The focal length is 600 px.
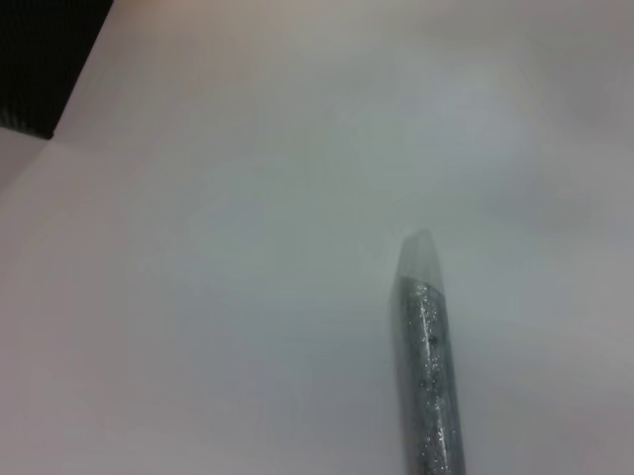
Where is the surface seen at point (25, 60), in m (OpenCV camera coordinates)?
(-0.095, -0.060, 0.202)

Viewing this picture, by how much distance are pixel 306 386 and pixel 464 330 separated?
0.055 m

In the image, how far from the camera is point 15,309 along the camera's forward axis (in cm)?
21.5

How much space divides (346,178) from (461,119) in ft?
0.151

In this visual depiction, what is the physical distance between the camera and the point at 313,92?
0.224 meters

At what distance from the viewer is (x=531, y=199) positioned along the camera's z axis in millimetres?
206

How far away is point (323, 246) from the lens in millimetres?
209

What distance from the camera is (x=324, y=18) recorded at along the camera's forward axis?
0.760ft

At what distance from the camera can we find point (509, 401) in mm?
191

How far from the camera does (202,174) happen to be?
220mm

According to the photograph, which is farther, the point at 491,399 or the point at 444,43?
the point at 444,43

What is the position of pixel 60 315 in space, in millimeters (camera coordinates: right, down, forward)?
(-87, 26, 213)

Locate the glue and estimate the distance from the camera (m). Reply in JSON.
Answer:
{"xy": [428, 366], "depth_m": 0.195}

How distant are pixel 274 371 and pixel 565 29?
0.160 metres

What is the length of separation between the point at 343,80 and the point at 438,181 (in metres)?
0.052

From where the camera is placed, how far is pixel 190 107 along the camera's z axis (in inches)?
8.96

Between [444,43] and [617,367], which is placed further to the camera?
[444,43]
